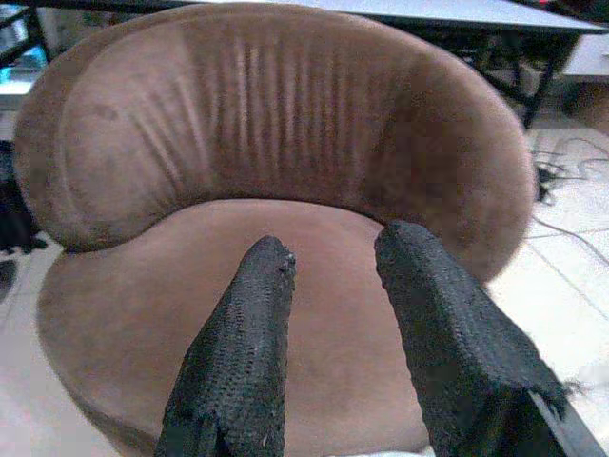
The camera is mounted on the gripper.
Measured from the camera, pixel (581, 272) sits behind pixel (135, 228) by 62.7 cm.
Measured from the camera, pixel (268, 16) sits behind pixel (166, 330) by 22.9 cm.
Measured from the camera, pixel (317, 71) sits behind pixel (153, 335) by 23.6 cm.
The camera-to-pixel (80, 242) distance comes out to 66.0 cm.
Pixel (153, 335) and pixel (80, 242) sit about 24.4 cm from each other.
